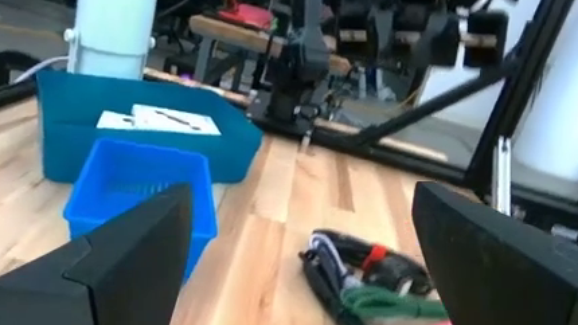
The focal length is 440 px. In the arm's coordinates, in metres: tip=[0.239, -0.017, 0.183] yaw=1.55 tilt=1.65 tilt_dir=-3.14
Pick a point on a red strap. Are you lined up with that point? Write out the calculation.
Red strap: pixel (377, 251)
Spot straight below the gripper: below the image
Offset right in the image ≈ 0.149 m
Offset up in the image ≈ 0.292 m
Image right, in the arm's axes = (cos(yaw), sin(yaw)) = (cos(1.55), sin(1.55)) = (0.021, 1.000)
Image up, in the arm's axes = (-sin(yaw), cos(yaw)) = (-1.000, 0.021)
Move = offset right * image right + offset up * image up = 0.149 * (0.021, 1.000) + 0.292 * (-1.000, 0.021) = (-0.289, 0.155) m
Goal = tip + move = (0.239, -0.017) + (-0.289, 0.155) = (-0.050, 0.138) m
Distance to move = sqrt((-0.289)^2 + 0.155^2) = 0.328 m
Lined up (within 0.02 m)? 0.328 >= 0.02, so no
